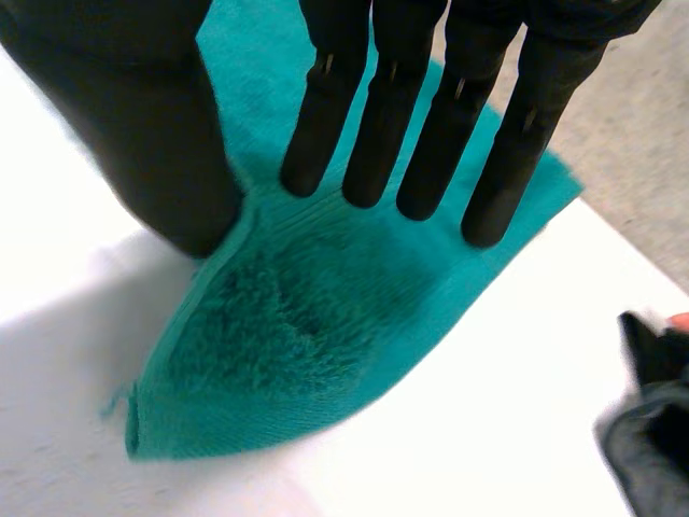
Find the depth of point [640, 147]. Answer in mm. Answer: 489 millimeters
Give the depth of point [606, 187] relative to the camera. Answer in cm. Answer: 51.9 centimeters
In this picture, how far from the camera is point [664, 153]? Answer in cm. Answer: 48.1 centimeters
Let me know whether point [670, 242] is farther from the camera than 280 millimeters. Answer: yes
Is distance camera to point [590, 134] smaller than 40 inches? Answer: yes
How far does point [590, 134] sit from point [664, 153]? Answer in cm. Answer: 8.0 centimeters
